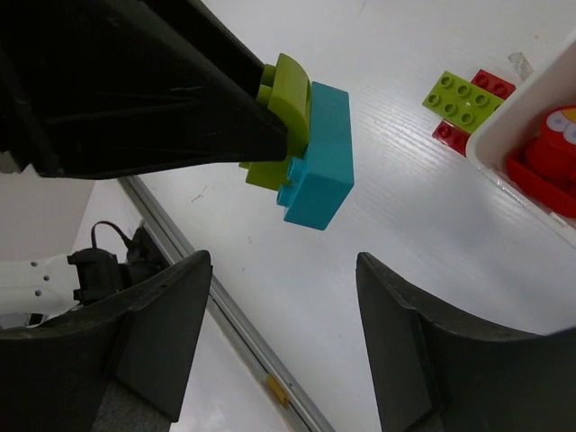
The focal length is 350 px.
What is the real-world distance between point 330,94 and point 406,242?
208 millimetres

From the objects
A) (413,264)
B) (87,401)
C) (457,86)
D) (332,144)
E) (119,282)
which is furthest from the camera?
(119,282)

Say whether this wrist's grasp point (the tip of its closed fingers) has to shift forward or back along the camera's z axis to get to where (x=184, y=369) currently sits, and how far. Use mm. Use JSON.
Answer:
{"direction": "back", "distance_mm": 32}

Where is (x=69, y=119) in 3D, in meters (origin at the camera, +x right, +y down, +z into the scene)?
(-0.074, -0.031, 0.115)

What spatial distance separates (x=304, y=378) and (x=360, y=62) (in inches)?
13.95

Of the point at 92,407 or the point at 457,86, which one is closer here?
the point at 92,407

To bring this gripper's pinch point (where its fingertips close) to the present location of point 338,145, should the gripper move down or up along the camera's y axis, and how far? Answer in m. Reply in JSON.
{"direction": "up", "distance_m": 0.047}

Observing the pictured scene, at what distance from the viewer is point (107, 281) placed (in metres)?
0.467

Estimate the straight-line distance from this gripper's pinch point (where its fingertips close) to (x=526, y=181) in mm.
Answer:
204

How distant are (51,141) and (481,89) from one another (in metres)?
0.279

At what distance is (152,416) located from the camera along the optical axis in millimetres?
91

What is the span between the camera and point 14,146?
11.1 centimetres

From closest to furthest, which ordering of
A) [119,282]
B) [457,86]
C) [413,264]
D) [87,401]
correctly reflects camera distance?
[87,401]
[457,86]
[413,264]
[119,282]

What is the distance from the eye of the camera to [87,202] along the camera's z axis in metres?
0.743

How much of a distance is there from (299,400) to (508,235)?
0.936 feet

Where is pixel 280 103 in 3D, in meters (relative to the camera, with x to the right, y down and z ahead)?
(-0.006, -0.040, 0.129)

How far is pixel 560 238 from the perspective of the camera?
0.264 meters

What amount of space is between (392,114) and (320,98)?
209 mm

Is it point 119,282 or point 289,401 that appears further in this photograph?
point 119,282

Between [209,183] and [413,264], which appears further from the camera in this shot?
[209,183]

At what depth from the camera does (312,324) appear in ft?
1.306

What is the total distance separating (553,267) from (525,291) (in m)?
0.027

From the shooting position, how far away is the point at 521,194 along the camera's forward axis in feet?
0.670

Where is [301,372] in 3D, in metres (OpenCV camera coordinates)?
(0.006, 0.183, 0.405)

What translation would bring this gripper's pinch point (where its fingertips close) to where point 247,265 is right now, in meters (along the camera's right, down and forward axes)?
(-0.057, 0.048, 0.313)

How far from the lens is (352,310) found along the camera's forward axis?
36.9 cm

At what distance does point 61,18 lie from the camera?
0.097 m
